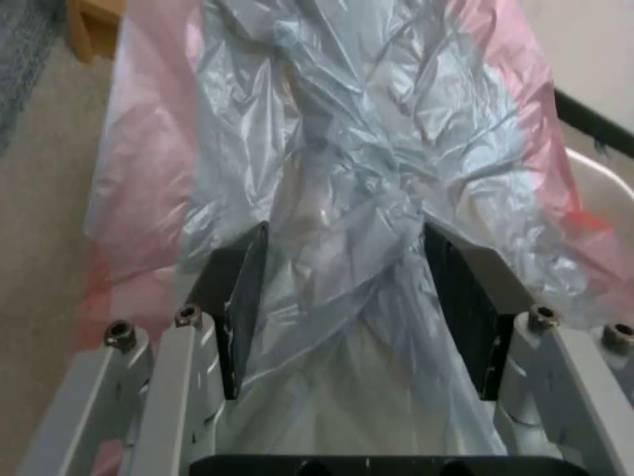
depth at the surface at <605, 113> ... 92.2 cm.
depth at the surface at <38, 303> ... 31.1 cm.
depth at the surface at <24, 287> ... 31.2 cm.
